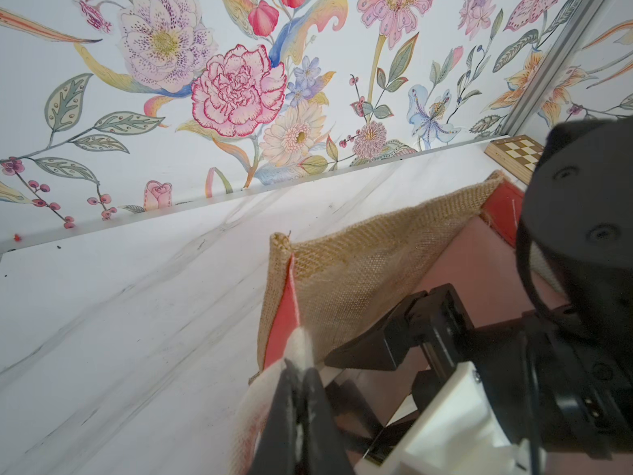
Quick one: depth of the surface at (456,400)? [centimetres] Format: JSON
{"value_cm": 12.5}
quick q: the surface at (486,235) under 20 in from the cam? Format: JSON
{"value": true}
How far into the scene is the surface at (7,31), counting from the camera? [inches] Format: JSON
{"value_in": 10.4}
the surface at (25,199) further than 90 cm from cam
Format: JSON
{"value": false}
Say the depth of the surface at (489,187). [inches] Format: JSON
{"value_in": 7.4}
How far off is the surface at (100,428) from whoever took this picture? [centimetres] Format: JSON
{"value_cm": 26.6}
